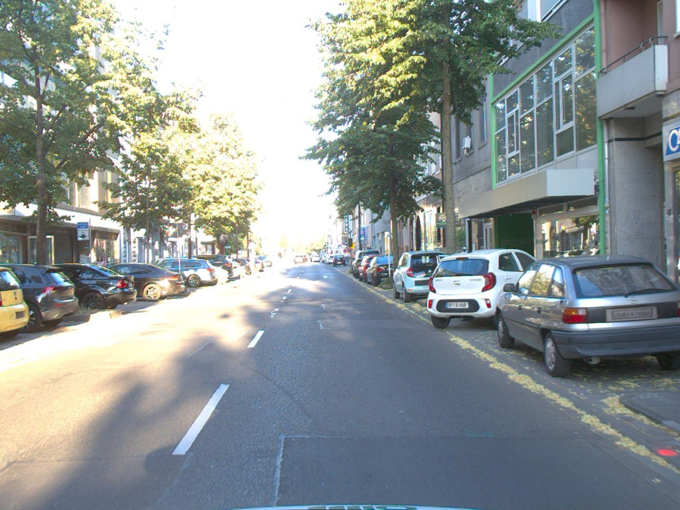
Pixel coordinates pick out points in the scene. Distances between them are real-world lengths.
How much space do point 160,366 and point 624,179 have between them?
37.8 feet

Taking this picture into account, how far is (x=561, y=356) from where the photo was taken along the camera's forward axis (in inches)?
334

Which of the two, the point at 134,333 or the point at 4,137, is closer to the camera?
the point at 134,333

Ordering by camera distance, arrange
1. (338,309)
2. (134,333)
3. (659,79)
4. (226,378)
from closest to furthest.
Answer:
(226,378) < (659,79) < (134,333) < (338,309)

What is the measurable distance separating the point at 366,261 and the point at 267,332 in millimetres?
25463

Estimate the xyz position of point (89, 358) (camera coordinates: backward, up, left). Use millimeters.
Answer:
(-10912, -1572, 3999)

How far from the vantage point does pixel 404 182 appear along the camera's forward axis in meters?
32.0

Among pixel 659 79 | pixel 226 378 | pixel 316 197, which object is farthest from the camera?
pixel 316 197

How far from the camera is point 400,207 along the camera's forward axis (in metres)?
32.0

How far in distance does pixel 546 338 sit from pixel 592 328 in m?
1.04

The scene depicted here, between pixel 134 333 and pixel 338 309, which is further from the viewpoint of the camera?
pixel 338 309

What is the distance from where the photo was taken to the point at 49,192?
18365mm

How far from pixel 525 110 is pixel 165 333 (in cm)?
1759

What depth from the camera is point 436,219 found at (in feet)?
114

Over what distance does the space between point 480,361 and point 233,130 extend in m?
43.2

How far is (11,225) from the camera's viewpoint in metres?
27.8

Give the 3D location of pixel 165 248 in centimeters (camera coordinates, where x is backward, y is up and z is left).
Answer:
(-5658, 50, 1450)

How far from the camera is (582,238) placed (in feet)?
77.8

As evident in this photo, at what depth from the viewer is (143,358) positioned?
10691 mm

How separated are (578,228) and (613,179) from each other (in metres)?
7.55

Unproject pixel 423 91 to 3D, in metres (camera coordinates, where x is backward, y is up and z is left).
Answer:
(-16.85, 3.81, -2.06)

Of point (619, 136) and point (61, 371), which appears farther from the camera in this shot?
point (619, 136)

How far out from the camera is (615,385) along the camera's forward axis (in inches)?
310
